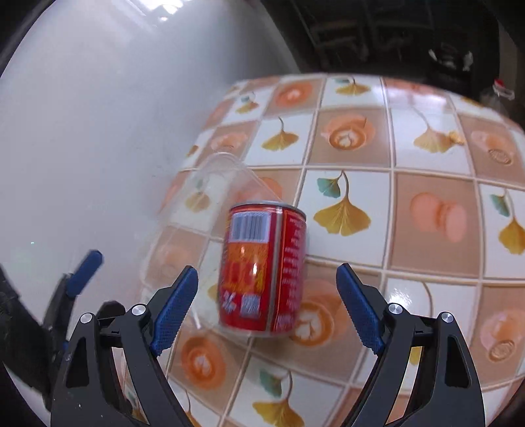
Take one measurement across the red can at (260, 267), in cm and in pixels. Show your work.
Physical size ≈ 5.8 cm
Edges: (221, 265), (302, 271)
Size in the image = √((302 - 221)² + (271 - 265)²) = 81 px
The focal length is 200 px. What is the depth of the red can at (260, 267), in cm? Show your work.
Depth = focal length × physical size / size in the image = 200 × 5.8 / 81 = 14.3 cm
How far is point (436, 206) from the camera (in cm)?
13.7
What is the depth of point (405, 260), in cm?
13.7
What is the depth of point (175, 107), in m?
0.36
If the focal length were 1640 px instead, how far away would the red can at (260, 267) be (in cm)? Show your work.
Depth = focal length × physical size / size in the image = 1640 × 5.8 / 81 = 117.4 cm
